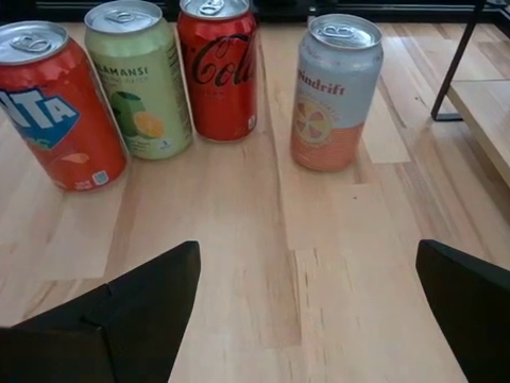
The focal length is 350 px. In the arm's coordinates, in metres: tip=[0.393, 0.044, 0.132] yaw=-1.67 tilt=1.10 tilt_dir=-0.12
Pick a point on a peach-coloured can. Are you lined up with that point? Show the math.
Peach-coloured can: pixel (335, 94)
Spot straight below the gripper: (286, 376)
Offset right in the image ≈ 0.032 m
Offset up in the image ≈ 0.172 m
Image right, in the arm's axes = (cos(yaw), sin(yaw)) = (cos(-1.67), sin(-1.67)) = (-0.099, -0.995)
Image up, in the arm's axes = (-sin(yaw), cos(yaw)) = (0.995, -0.099)
Move = offset right * image right + offset up * image up = 0.032 * (-0.099, -0.995) + 0.172 * (0.995, -0.099) = (0.168, -0.049) m
Goal = tip + move = (0.393, 0.044) + (0.168, -0.049) = (0.561, -0.005) m
Distance to move = sqrt(0.168^2 + (-0.049)^2) = 0.175 m
Lined up (within 0.02 m)? 0.175 >= 0.02, so no
